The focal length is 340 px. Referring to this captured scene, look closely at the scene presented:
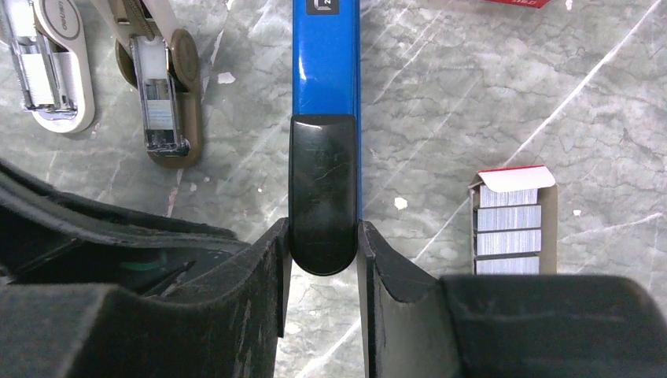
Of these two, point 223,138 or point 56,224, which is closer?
point 56,224

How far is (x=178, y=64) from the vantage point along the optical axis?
0.15 meters

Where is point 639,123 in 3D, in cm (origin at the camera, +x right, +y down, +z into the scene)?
(16.0, -3.4, 18.0)

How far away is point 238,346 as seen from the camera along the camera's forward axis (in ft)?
0.24

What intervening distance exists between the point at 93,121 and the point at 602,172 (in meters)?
0.27

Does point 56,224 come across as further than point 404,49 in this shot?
No

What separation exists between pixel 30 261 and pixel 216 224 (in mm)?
92

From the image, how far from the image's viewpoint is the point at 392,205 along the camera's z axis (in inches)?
7.31

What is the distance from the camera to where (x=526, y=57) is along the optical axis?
0.17 m

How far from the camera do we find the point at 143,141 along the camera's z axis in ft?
0.59

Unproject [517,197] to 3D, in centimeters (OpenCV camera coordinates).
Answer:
(9.3, 0.5, 17.8)

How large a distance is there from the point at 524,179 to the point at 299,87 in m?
0.12

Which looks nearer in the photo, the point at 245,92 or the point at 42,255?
the point at 42,255

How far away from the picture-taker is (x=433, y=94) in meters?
0.18

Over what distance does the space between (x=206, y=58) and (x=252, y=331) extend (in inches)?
5.62

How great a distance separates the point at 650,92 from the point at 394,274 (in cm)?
19.0

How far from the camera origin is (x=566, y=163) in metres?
0.18

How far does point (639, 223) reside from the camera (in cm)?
18.8

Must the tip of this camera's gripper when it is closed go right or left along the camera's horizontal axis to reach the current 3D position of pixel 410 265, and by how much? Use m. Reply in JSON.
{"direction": "right", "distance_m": 0.025}

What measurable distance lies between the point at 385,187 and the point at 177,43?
0.395 ft

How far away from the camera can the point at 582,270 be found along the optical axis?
7.54 inches

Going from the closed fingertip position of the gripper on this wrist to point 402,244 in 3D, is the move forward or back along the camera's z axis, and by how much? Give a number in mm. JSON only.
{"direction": "forward", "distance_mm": 40}

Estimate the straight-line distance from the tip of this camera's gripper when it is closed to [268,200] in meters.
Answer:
0.05

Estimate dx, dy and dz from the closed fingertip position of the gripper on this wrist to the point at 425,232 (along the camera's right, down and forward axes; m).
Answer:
(0.053, 0.006, 0.039)

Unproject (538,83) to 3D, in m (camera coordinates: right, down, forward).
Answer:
(0.104, -0.054, 0.177)
